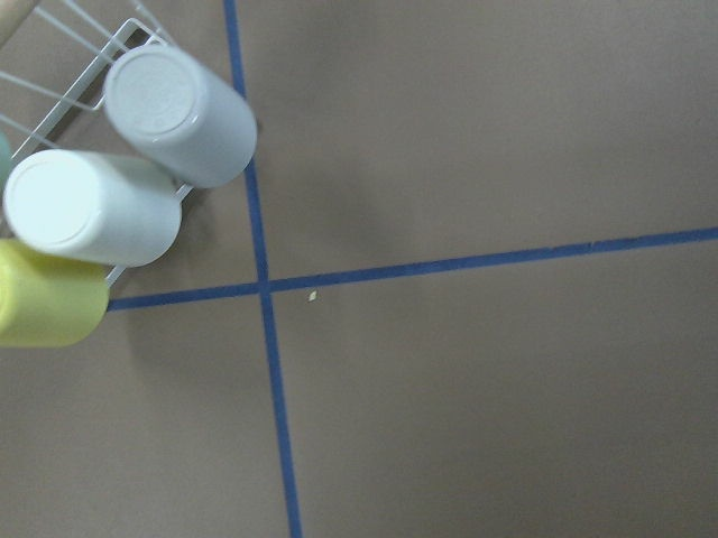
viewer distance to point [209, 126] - 0.30 metres.
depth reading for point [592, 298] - 0.41 metres.
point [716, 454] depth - 0.40 metres.
